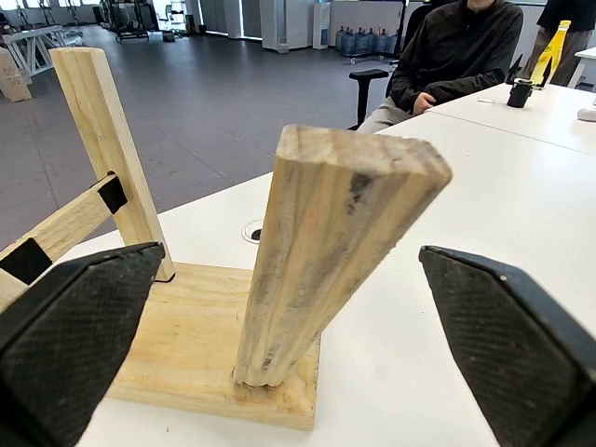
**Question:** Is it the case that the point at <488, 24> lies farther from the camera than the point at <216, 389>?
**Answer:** Yes

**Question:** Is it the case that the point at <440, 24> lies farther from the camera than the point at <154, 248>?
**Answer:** Yes

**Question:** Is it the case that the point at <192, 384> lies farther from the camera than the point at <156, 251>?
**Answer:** Yes

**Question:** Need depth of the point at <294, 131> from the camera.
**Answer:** It's 68 mm away.

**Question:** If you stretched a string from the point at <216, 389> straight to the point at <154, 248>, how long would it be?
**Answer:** Around 169 mm.

